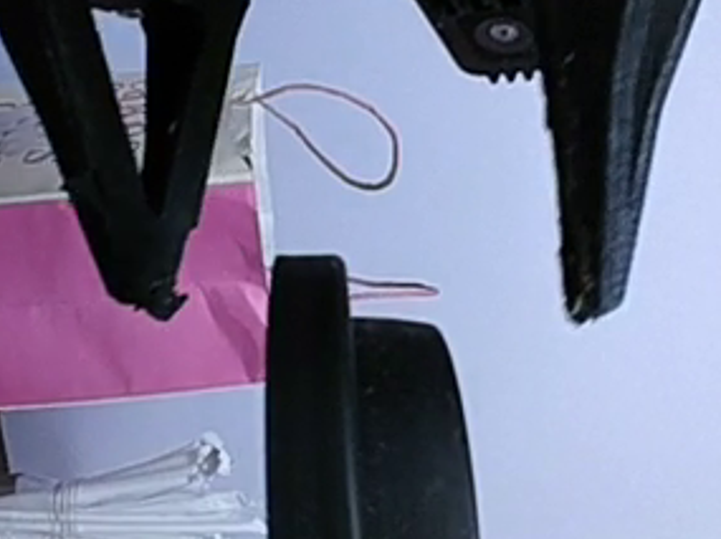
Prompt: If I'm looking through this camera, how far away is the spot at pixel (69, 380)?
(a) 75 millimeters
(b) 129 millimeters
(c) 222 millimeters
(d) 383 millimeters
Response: (d)

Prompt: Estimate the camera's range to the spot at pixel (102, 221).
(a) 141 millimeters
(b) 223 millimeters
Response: (a)

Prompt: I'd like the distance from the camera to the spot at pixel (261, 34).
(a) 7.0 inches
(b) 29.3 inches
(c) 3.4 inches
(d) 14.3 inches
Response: (b)

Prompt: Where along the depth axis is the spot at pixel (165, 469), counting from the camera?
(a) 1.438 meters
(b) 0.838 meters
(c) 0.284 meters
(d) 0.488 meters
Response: (d)

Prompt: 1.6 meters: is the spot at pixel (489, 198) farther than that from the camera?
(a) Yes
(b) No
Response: (b)

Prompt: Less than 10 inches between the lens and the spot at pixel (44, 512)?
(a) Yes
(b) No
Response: (b)

